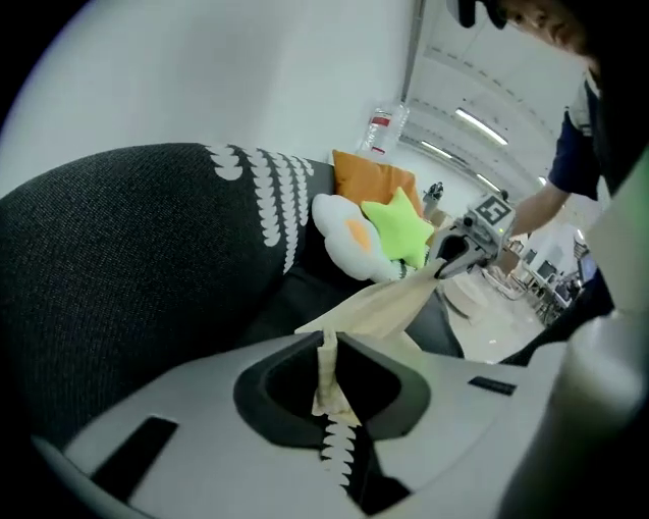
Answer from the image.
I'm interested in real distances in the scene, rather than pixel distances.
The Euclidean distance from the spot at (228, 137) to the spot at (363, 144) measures 117.3cm.
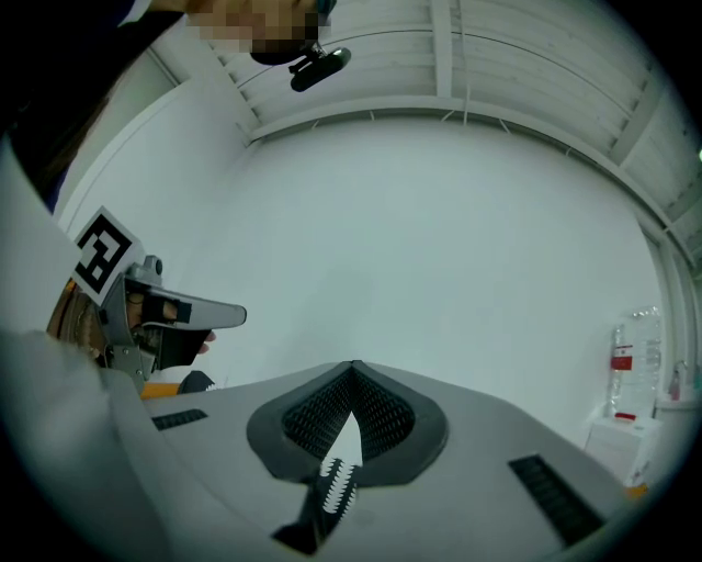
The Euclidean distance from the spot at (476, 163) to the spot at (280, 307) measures 129.9cm.
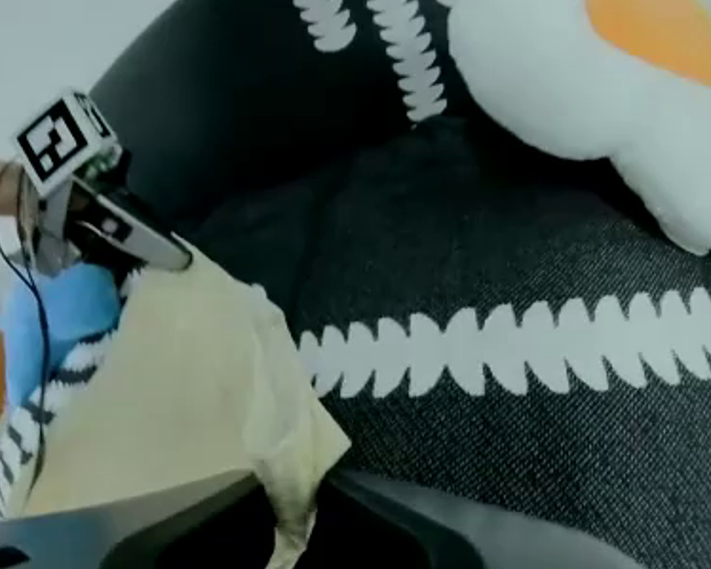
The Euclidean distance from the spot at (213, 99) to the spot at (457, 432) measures 42.5cm.
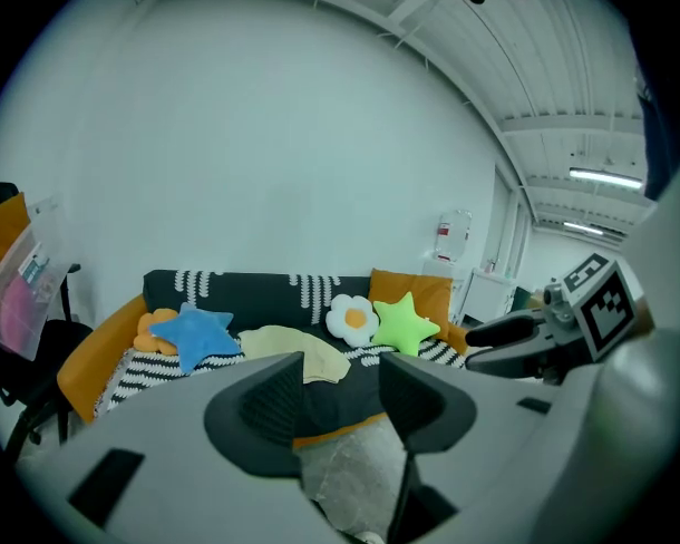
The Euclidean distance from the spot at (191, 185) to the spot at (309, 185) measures 61.3cm.
